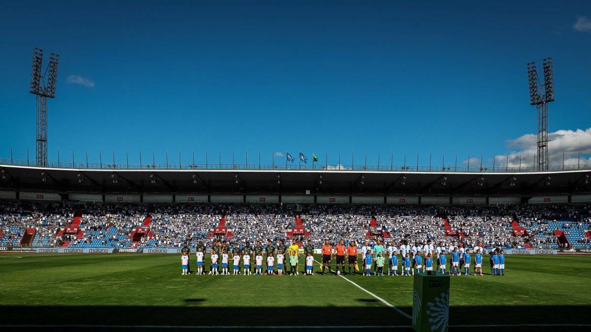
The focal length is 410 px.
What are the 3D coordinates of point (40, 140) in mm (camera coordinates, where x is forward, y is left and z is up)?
(60594, 37408, 3680)

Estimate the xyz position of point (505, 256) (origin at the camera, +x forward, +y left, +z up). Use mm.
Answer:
(42844, -21757, -9335)

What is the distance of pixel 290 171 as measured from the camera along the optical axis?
184 ft

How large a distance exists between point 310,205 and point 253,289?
1787 inches

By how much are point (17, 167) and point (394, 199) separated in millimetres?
51907

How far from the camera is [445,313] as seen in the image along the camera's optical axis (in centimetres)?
862

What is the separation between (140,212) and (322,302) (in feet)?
166

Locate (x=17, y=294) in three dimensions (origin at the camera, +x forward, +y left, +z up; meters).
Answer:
(14.94, 10.02, -4.66)

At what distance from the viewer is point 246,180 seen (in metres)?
59.5

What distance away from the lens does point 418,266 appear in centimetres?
2178

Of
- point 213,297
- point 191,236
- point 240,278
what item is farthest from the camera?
point 191,236

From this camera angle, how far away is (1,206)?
55562 mm

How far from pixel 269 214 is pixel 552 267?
3697 cm

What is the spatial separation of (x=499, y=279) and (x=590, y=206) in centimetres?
4651

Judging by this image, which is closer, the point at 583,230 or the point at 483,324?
the point at 483,324

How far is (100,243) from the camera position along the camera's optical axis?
49.3 m

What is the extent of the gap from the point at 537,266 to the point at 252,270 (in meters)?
20.5

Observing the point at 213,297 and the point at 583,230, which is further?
the point at 583,230

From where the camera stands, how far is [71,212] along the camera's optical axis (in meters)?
57.3

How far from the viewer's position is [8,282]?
18.4 metres

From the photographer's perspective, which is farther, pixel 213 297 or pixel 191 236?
pixel 191 236

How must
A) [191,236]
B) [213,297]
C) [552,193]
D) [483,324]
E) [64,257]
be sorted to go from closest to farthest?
1. [483,324]
2. [213,297]
3. [64,257]
4. [191,236]
5. [552,193]

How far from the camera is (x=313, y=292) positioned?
15570mm
